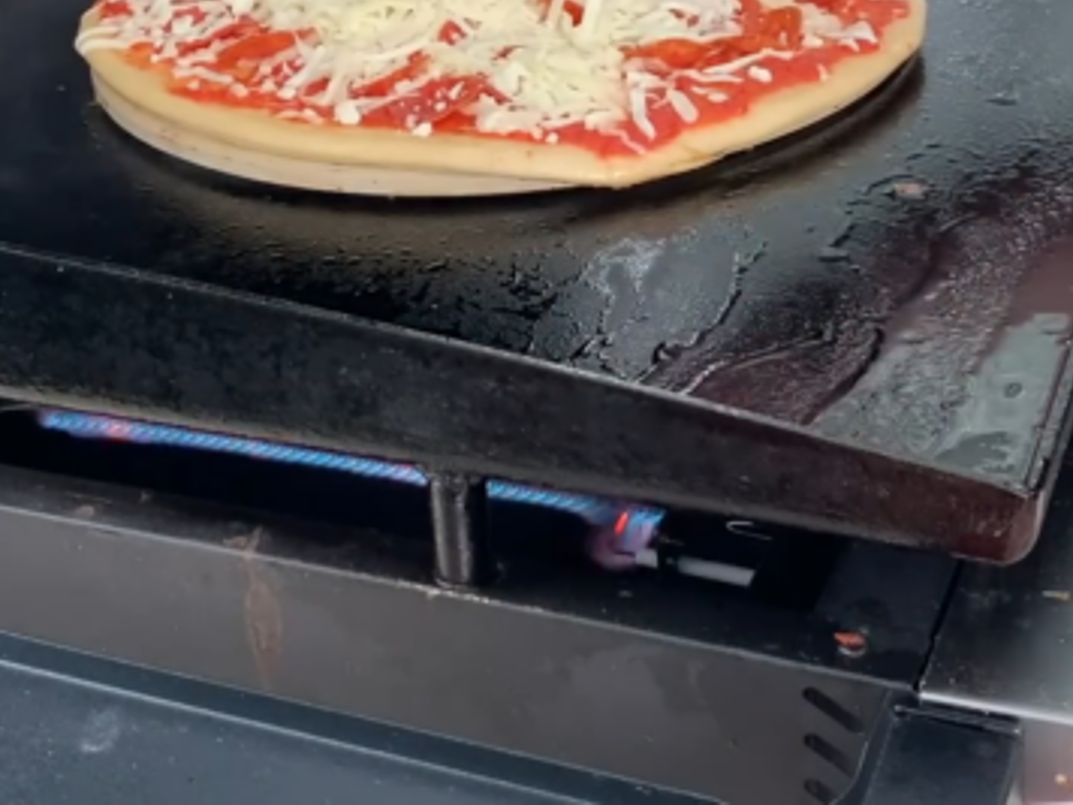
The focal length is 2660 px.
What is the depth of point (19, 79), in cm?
99.7
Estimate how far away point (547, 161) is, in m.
0.90
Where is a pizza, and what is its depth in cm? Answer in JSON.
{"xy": [501, 28], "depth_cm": 101.5}
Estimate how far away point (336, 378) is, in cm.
69.6
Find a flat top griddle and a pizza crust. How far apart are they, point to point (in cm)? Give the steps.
Flat top griddle: pixel (534, 303), depth ≈ 83.7 cm
Pizza crust: pixel (483, 152), depth ≈ 90.5 cm
Gap in the image plane ≈ 5.0 cm
Depth gap = 90.5 − 83.7 = 6.8 cm
Straight-line distance = √(gap in the image plane² + depth gap²) = √(5.0² + 6.8²) = 8.4 cm
